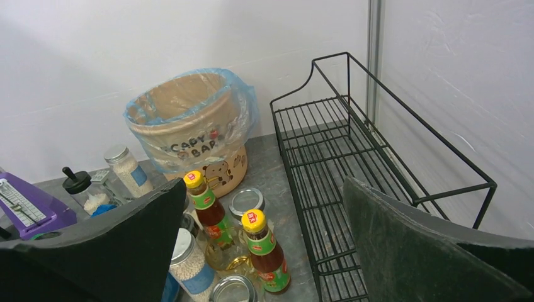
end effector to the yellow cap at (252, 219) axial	8.1 cm.
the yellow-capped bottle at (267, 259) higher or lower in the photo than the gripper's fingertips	Lower.
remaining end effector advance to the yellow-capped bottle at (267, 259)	5.0 cm.
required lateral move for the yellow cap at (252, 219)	Left.
